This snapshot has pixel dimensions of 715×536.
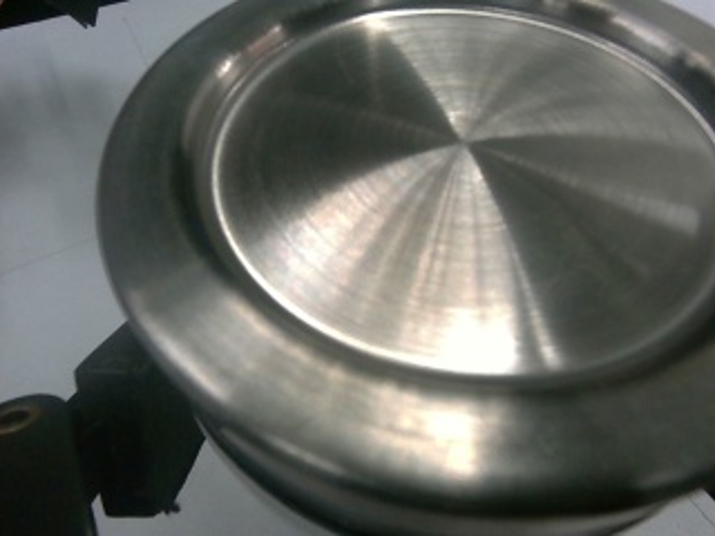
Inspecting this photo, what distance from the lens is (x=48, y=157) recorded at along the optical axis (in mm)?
284

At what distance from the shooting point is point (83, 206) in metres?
0.26

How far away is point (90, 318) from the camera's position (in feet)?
0.70

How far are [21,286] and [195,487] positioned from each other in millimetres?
133

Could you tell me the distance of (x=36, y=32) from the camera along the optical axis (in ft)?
1.22

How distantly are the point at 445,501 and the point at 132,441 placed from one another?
0.156 ft

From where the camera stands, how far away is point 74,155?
11.15 inches

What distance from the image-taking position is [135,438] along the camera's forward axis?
7.3 cm

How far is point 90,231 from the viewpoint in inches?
9.70

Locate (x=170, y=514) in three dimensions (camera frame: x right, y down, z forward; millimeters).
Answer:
(-62, 83, 165)

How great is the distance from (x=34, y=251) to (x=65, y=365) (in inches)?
2.85

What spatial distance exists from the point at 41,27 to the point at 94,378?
1.374ft

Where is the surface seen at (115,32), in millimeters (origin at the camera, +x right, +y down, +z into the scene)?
(-181, -177, 368)

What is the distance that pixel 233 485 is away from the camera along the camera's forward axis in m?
0.17

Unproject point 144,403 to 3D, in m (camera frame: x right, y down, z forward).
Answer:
(-0.032, 0.020, 0.073)

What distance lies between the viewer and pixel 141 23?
1.227ft
